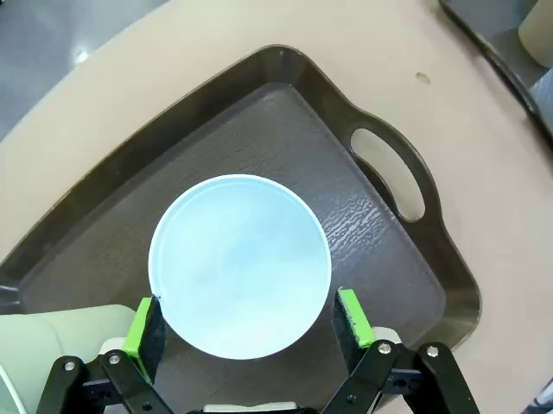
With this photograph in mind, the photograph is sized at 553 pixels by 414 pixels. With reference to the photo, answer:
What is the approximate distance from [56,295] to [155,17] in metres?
0.304

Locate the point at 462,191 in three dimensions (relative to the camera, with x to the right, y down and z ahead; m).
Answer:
(0.168, -0.019, 0.238)

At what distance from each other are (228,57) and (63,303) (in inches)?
11.02

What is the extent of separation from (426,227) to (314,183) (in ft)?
0.309

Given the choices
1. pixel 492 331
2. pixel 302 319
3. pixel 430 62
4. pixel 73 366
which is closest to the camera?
pixel 73 366

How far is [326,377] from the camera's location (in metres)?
0.224

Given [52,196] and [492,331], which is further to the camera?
[52,196]

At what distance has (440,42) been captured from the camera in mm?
257

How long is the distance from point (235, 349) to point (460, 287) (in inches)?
7.03

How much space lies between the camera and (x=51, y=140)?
0.267 meters

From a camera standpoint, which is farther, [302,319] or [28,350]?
[302,319]

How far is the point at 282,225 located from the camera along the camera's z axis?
0.612 ft

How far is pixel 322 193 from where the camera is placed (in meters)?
0.241

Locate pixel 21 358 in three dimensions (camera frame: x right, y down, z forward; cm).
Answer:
(-10.6, 6.2, 9.2)

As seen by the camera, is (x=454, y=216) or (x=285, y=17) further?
(x=285, y=17)

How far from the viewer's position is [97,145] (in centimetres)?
26.2

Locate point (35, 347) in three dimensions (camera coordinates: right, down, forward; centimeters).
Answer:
(-10.7, 6.1, 10.5)

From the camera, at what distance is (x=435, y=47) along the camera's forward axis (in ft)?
0.841

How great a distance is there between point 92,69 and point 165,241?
23.0 cm

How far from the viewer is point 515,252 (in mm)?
228

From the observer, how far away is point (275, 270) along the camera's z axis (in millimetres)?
183

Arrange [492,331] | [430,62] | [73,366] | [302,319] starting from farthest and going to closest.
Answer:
[430,62], [492,331], [302,319], [73,366]

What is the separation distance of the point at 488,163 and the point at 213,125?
252 millimetres
